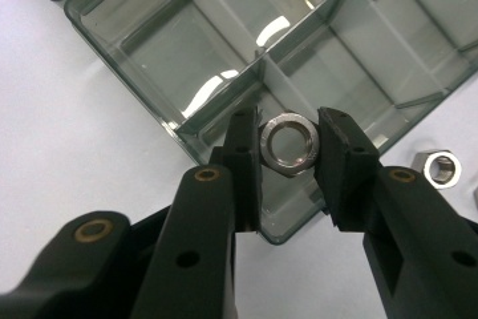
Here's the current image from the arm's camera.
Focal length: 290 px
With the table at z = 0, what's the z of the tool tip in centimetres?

Roughly 5.1 cm.

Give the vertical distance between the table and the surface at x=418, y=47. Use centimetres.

Roughly 0.0 cm.

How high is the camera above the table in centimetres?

Roughly 15.8 cm.

